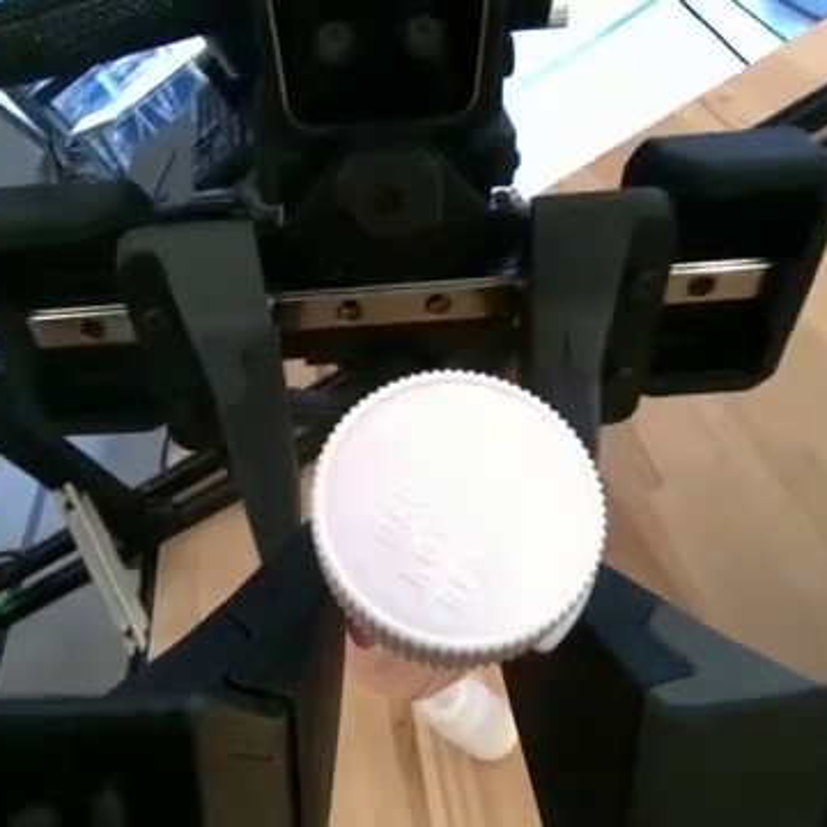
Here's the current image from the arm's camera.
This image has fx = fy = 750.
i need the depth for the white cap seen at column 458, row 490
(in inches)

2.7 in

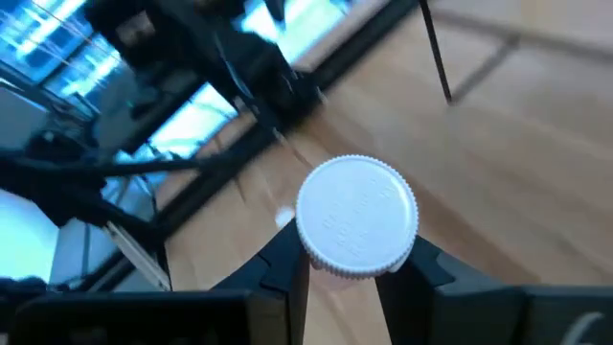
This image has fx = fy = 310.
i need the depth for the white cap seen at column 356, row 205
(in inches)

2.7 in

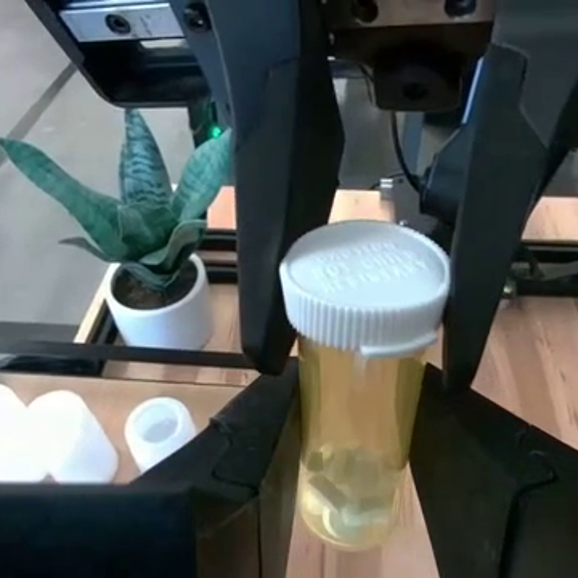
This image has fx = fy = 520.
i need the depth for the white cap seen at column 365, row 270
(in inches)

3.4 in

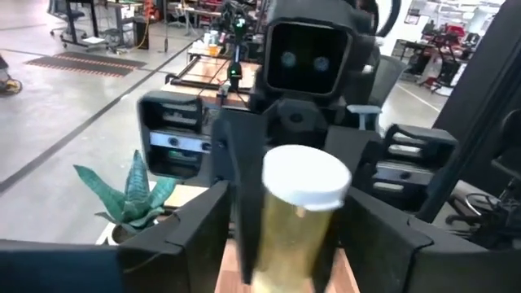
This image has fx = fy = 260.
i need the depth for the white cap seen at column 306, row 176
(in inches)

3.2 in

